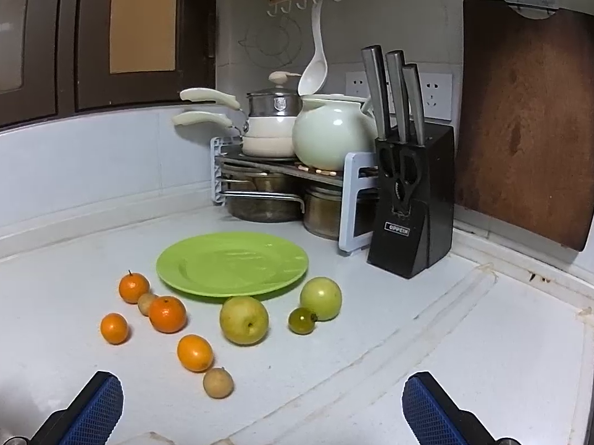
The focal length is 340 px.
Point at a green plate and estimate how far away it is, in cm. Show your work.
Position in the image: (225, 264)
Endpoints: (156, 269), (307, 260)
Span in the image = sqrt((307 - 156)**2 + (269 - 260)**2) = 151 px
True span ~ 21.6 cm
Depth = focal length * true span / span in the image = 340 * 21.6 / 151 = 48.6 cm
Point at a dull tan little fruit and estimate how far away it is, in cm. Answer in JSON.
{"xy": [216, 379], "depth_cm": 27.2}
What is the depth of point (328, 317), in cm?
37.8
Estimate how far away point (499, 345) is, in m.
0.329
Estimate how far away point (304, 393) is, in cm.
28.5
